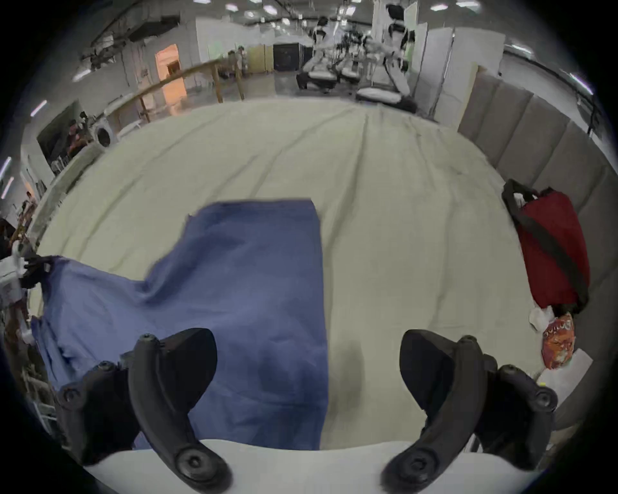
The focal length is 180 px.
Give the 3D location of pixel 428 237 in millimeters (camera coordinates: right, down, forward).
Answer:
(147, -12, 195)

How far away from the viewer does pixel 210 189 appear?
232 millimetres

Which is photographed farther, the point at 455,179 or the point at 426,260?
the point at 455,179

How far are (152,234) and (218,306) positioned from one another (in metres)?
0.15

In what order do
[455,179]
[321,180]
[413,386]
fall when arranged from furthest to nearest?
[455,179] > [321,180] > [413,386]

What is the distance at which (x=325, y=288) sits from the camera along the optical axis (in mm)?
159

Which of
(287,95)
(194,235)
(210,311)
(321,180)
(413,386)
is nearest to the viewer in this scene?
(413,386)

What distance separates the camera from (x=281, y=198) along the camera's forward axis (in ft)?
0.72

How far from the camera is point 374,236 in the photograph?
0.19 metres

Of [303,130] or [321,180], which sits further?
[303,130]

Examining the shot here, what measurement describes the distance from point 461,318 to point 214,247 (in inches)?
10.84

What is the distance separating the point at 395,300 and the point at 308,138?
325 mm

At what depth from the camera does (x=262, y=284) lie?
0.16 metres

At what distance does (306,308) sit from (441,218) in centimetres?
22.1

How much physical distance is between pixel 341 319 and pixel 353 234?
92 mm

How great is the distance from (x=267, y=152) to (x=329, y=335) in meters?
0.29

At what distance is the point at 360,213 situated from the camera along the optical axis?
211 mm

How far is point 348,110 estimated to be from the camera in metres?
0.46

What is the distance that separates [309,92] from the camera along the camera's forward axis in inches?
94.50

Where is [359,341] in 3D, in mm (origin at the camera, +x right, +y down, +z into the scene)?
(42, 78, 135)

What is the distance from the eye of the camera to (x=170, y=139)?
1.239 feet

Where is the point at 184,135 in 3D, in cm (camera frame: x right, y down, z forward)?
(-35.5, -31.8, 37.6)
